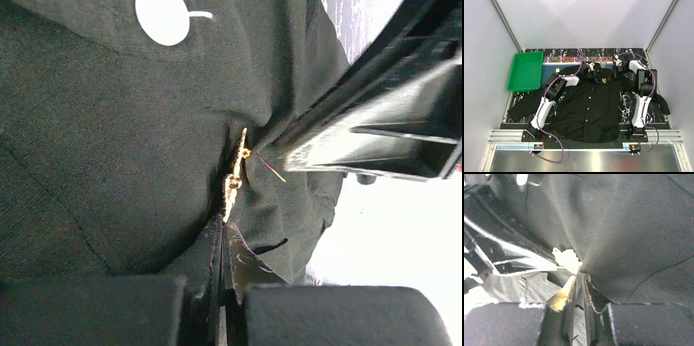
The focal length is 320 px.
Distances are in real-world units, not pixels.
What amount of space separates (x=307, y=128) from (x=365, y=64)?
4.0 centimetres

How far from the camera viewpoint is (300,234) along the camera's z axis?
23.5 centimetres

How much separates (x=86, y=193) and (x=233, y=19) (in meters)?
0.07

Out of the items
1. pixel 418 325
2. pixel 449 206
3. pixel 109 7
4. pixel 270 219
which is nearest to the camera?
pixel 418 325

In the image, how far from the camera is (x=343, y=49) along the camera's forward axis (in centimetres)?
31.6

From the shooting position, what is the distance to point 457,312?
2.121 feet

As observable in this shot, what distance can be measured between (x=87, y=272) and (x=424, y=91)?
15.0cm

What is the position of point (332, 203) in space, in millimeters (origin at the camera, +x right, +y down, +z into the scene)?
(83, 25, 263)

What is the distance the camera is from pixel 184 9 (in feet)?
0.23

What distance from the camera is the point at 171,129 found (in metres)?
0.11

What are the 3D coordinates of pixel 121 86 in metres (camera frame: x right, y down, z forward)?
(-0.030, -0.023, 0.087)

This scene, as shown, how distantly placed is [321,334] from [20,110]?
0.07 metres

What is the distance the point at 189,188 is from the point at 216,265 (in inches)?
1.69

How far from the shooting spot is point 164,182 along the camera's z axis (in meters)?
0.11

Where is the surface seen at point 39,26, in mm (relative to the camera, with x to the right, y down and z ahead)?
(-37, -28, 62)

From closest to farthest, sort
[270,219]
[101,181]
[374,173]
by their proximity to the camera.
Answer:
[101,181], [374,173], [270,219]

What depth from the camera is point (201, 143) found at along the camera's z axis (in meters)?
0.13

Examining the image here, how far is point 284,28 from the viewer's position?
13.9cm

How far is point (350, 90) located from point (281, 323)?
0.14 meters

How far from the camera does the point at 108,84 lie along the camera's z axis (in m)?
0.08

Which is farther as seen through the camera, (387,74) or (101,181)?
(387,74)

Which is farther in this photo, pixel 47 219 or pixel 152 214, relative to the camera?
pixel 152 214

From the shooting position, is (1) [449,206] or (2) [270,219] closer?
(2) [270,219]
